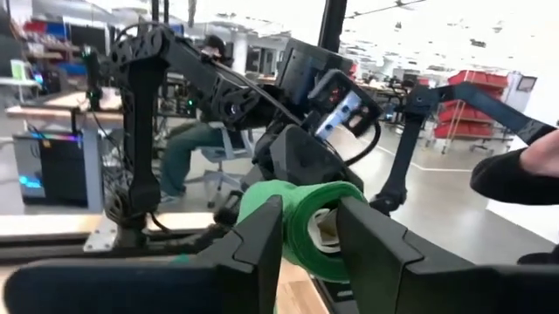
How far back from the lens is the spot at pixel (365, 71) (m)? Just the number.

4.84

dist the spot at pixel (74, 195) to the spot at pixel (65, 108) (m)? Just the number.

0.68

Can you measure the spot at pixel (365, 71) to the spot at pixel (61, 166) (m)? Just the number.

4.42

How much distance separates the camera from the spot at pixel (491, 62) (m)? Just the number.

4.30

